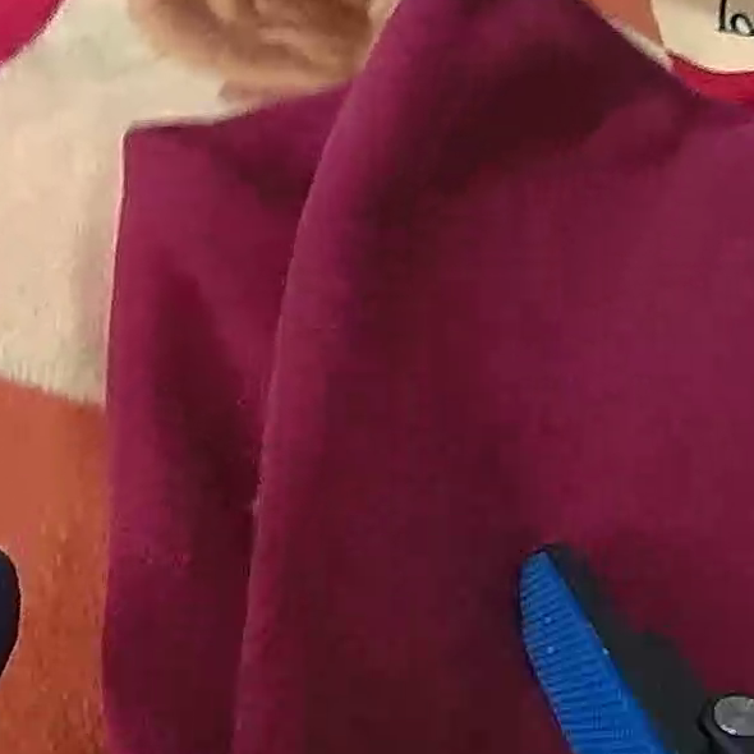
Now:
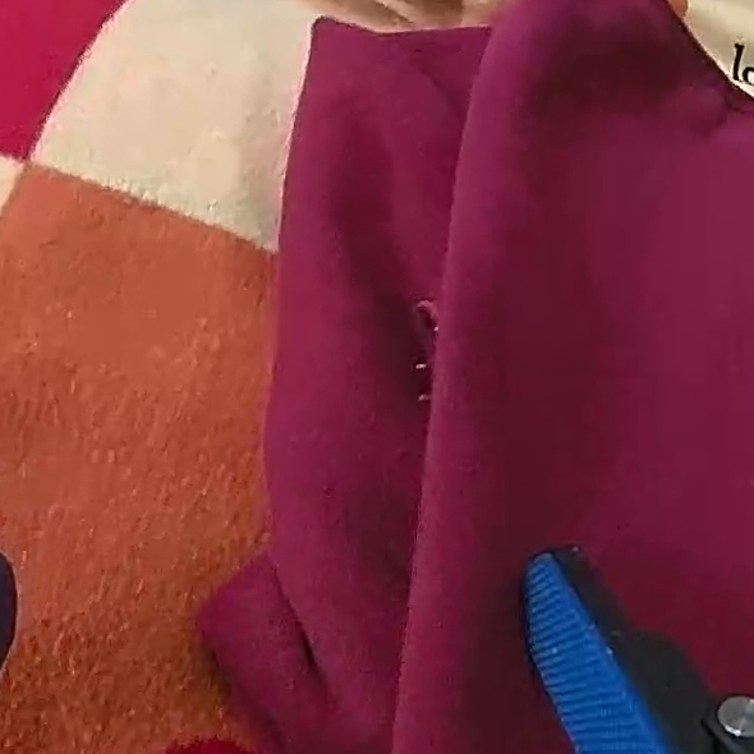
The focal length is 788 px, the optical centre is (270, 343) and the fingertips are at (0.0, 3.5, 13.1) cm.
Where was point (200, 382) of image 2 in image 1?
[46, 579]
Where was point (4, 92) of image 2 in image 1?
out of view
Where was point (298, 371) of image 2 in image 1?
[126, 559]
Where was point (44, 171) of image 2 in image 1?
out of view
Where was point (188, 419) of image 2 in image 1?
[37, 624]
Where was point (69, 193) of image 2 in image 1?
out of view
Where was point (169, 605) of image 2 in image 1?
out of view
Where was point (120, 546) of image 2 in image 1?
out of view
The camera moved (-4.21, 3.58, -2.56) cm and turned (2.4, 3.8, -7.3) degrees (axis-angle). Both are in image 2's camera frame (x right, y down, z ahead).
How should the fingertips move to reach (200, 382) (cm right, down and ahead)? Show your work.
Match in image 1: (46, 579)
Lens distortion: noticeable, but triangulation still works here
Corrected for the turn = (46, 579) rotated by (-2.4, -3.8, 7.3) degrees = (-47, 586)
Disparity in x = -47 − 200 = -247 px
Pixels from centre = -47 − 270 = -317 px
Depth = (focal length × move right − pixels from centre × move ahead) / disparity = (788 × (-4.21) − (-317) × (-2.56)) / (-247) = (-3317.48 − 811.52) / (-247) = -4129 / (-247) = 16.7 cm
Right of the camera = (x − centre x) × depth / focal length = (200 − 270) × 16.7 / 788 = -1.5 cm
Down from the camera = (y − centre y) × depth / focal length = (382 − 343) × 16.7 / 788 = 0.8 cm
Offset = (right, down, depth) − fingertips = (-1.5, 0.8, 16.7) − (0.0, 3.5, 13.1) = (-1.5, -2.7, 3.6) cm
Would closing now pinch that exact spot? no
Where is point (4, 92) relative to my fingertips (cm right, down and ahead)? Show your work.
Match in image 1: out of view, so can't triangulate
Estimated depth ≈ 18.7 cm
Right of the camera ≈ -6.8 cm
Down from the camera ≈ -6.4 cm
Offset = (right, down, depth) − fingertips = (-6.8, -6.4, 18.7) − (0.0, 3.5, 13.1) = (-6.8, -9.9, 5.6) cm
Would closing now pinch that exact spot? no
